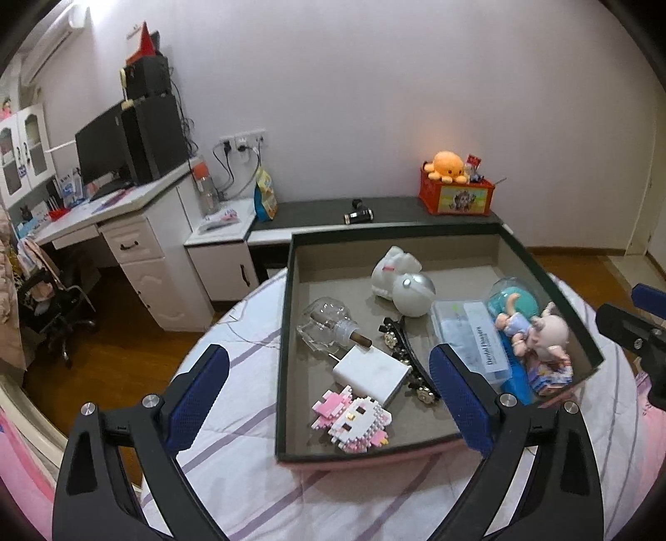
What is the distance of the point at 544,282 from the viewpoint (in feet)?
0.686

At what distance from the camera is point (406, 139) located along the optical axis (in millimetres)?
1059

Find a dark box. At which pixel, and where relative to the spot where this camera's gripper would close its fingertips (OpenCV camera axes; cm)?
(286, 315), offset (-3.3, -0.1, 7.8)

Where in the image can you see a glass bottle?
(330, 326)

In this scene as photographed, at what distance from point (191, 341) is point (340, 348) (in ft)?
3.834

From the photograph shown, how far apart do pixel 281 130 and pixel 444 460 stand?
1253 millimetres

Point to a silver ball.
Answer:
(402, 279)

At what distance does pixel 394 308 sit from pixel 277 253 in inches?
32.81

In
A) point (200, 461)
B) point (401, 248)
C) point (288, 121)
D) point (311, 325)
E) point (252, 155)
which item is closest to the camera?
point (200, 461)

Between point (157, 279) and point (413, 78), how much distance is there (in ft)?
4.743

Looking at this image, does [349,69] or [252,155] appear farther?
[252,155]

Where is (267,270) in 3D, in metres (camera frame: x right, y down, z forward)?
(-0.262, -0.015, 1.104)

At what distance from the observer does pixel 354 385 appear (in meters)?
0.180

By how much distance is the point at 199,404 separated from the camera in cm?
7.6

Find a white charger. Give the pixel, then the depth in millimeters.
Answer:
[369, 370], 187 millimeters

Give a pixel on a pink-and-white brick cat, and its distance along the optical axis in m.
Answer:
(351, 417), 0.155 m

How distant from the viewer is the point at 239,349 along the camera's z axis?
9.44 inches

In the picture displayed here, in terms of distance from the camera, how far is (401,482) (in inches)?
5.28

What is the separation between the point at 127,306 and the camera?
133.4 cm

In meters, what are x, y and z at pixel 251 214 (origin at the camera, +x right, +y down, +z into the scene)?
(-0.339, -0.267, 1.103)

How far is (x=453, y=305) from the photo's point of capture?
215 mm

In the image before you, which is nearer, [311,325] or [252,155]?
[311,325]
